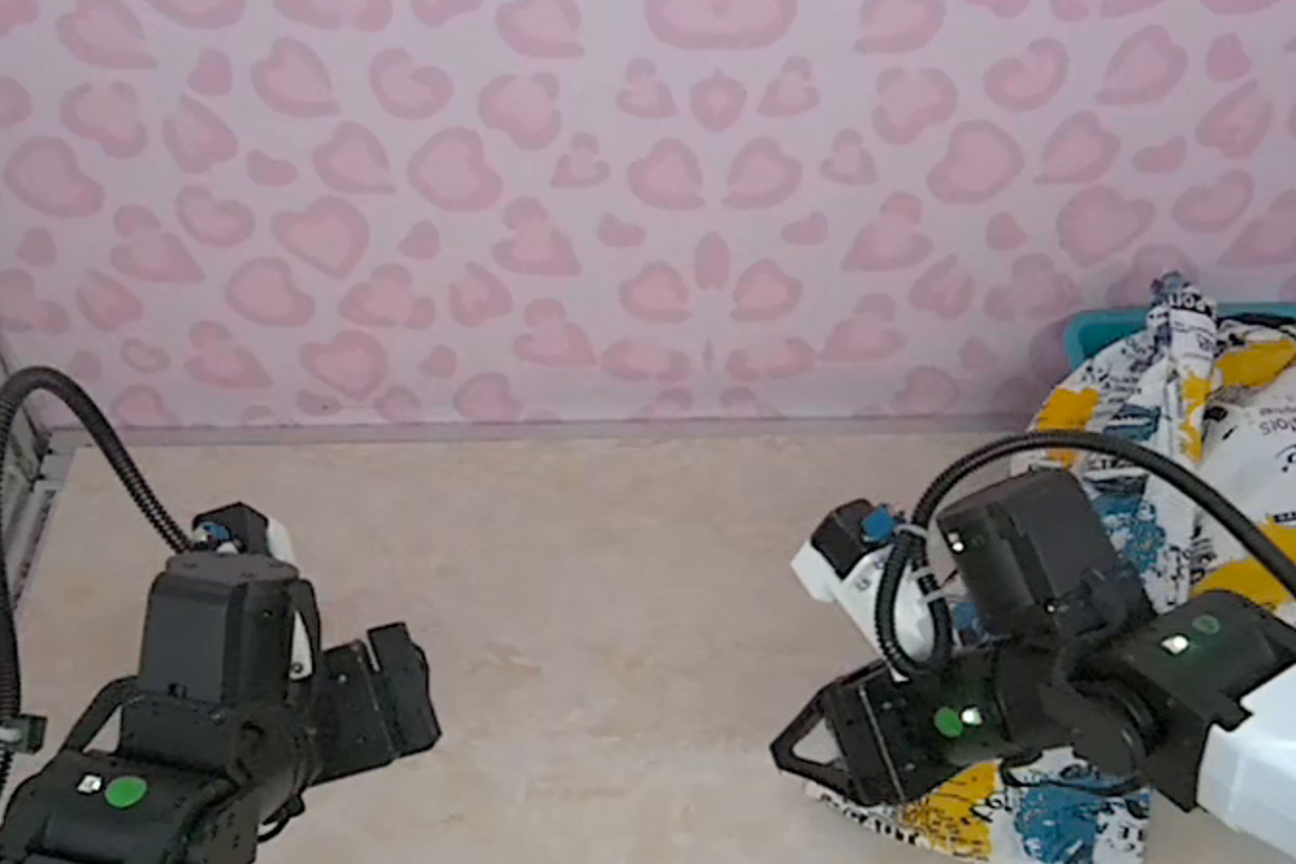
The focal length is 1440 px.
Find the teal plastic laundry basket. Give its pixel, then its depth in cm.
(1085, 337), 115.6 cm
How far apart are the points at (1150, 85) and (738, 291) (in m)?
0.338
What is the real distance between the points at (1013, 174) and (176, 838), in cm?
81.1
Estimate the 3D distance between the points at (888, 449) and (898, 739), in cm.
56.0
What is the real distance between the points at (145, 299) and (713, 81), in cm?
49.0
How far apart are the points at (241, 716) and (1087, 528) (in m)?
0.374
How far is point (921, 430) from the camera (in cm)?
125.0
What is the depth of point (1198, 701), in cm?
56.1
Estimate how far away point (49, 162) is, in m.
1.064
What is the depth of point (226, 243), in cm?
112.1
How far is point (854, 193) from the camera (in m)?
1.092
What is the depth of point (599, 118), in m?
1.046
